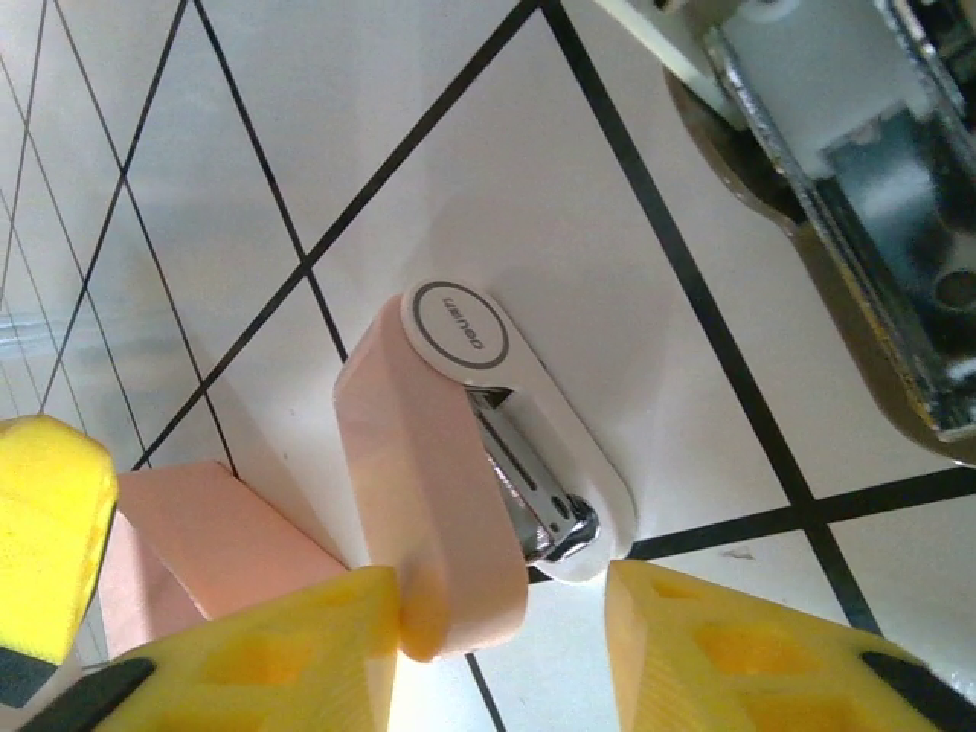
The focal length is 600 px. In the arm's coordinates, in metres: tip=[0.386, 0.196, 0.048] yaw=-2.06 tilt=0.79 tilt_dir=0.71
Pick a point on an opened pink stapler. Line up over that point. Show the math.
Opened pink stapler: at (433, 458)
Where the gripper would land: (500, 594)
Gap right in the picture ≈ -0.013 m
Gap up in the picture ≈ 0.020 m
Picture right, in the arm's axes = (cos(yaw), sin(yaw)) = (cos(-2.06), sin(-2.06)) = (-0.470, -0.883)
Picture up, in the arm's axes = (-sin(yaw), cos(yaw)) = (0.883, -0.470)
Move = gap right · picture right + gap up · picture up = -0.013 · (-0.470, -0.883) + 0.020 · (0.883, -0.470) = (0.024, 0.002) m
New position = tip + move = (0.386, 0.196) + (0.024, 0.002) = (0.410, 0.198) m
Distance to move = √(0.024² + 0.002²) = 0.024 m
Lined up before the move (within 0.02 m)? 0.024 ≥ 0.02, so no
